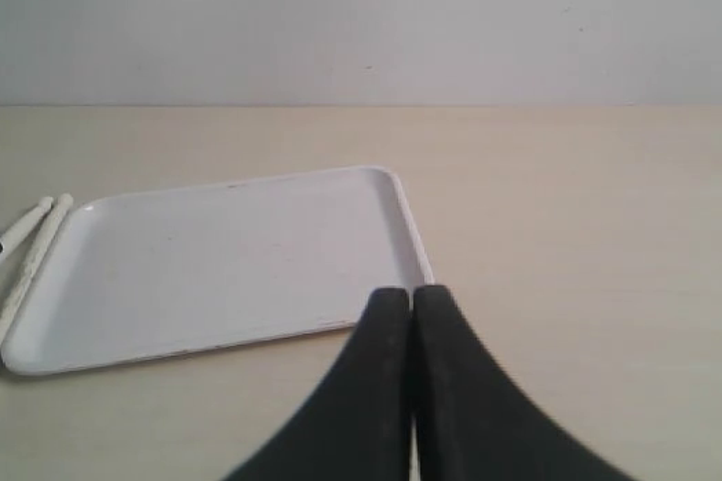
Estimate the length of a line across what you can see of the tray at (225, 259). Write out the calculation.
Real size ~ 26.6 cm
Edge pixels: (30, 293), (416, 234)
Size in pixels = sqrt((416 - 30)**2 + (293 - 234)**2) = 390 px
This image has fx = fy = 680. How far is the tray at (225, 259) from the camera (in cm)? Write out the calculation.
Distance from the camera = focal length * real size / size in pixels = 680 * 26.6 / 390 = 46.4 cm
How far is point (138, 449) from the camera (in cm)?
34.7
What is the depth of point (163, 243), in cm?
49.6
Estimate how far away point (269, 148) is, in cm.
63.5
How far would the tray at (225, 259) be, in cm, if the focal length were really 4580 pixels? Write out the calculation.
Distance from the camera = focal length * real size / size in pixels = 4580 * 26.6 / 390 = 312.4 cm
